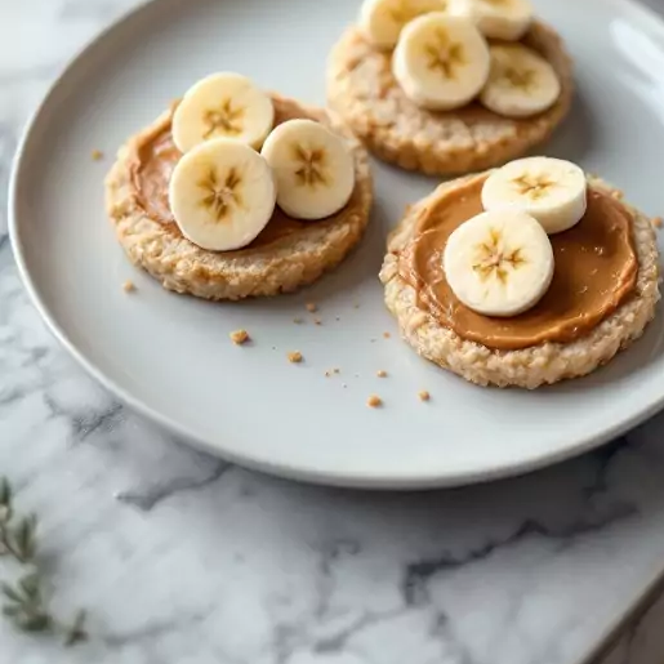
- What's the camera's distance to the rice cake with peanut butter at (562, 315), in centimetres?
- 69.9 centimetres from the camera.
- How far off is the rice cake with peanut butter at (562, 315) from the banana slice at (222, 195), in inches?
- Straight line: 4.4 inches.
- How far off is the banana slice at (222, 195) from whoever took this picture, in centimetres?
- It's about 71.9 centimetres away.
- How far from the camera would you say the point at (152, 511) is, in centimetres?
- That's 68.1 centimetres.
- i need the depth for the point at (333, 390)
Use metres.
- The depth is 0.701 metres.
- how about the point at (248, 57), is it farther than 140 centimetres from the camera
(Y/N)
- N
